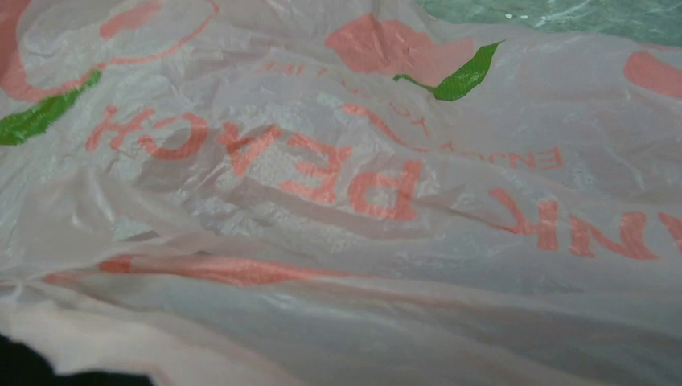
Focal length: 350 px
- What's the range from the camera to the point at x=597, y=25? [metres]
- 0.242 metres
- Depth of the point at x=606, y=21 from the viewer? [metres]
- 0.243 metres
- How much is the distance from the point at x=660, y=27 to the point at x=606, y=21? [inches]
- 1.4 inches
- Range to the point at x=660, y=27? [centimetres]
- 23.9 centimetres
